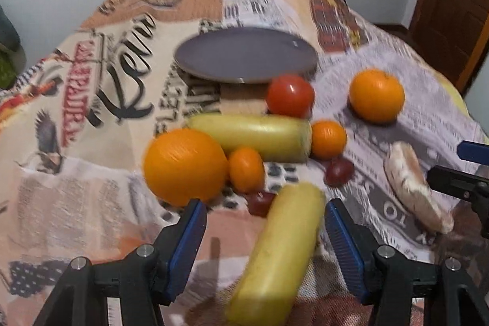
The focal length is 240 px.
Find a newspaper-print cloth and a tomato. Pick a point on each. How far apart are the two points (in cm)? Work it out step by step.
Newspaper-print cloth: pixel (63, 190), depth: about 15.4 cm
Tomato: pixel (290, 94), depth: about 22.0 cm
Offset in the image plane: about 21.9 cm
Depth offset = 22.0 - 15.4 = 6.6 cm
Straight-line distance = sqrt(offset in the image plane^2 + depth offset^2) = sqrt(21.9^2 + 6.6^2) = 22.9 cm
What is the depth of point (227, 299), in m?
0.128
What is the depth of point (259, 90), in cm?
27.7
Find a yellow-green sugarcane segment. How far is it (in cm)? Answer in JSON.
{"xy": [264, 293], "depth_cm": 10.9}
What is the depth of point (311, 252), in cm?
13.7
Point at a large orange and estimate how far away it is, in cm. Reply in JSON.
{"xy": [186, 165], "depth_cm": 15.2}
